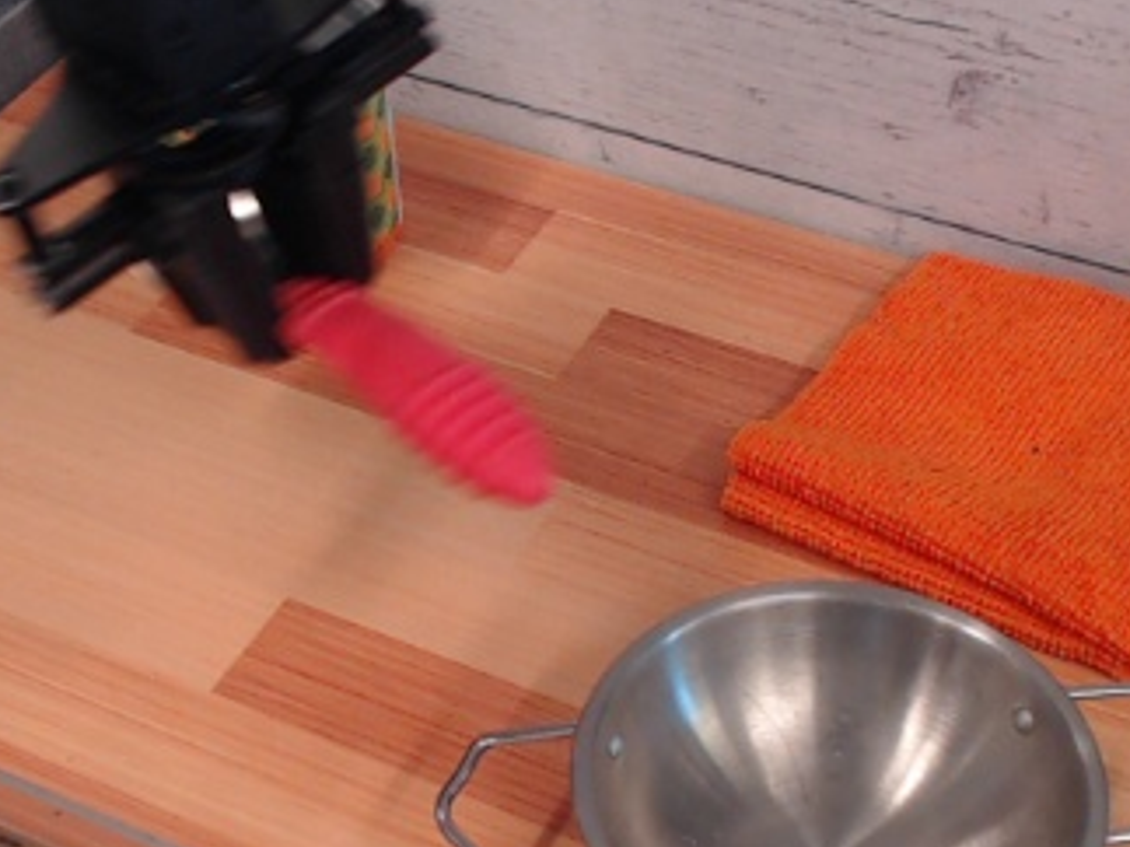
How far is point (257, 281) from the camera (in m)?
0.429
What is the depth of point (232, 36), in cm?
40.0
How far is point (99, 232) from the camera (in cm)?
40.7
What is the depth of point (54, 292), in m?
0.405
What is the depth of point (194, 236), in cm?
41.1
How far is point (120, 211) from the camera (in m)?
0.411
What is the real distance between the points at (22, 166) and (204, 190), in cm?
3.4
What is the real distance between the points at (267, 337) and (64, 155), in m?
0.062
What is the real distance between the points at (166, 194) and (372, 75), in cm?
5.7
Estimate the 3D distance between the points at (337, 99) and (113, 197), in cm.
4.8
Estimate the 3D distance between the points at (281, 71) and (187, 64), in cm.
3.1
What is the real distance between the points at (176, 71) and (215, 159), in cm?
2.7
